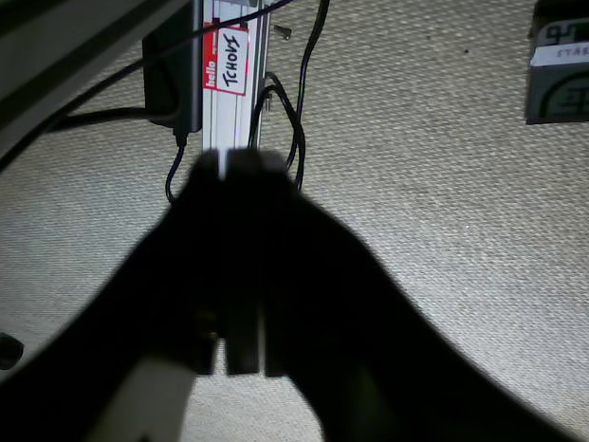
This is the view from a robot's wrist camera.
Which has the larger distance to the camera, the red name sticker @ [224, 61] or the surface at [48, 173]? surface at [48, 173]
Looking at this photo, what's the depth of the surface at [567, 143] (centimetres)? 61.2
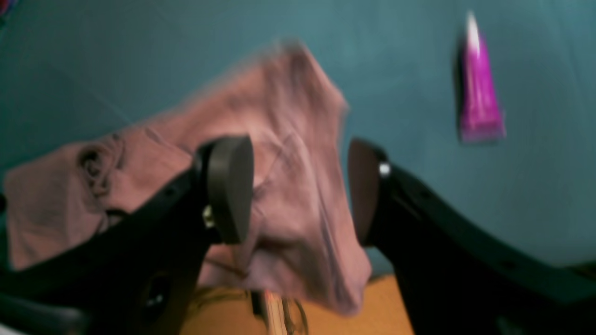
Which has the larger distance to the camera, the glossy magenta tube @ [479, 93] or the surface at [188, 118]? surface at [188, 118]
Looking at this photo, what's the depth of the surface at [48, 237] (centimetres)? 28.3
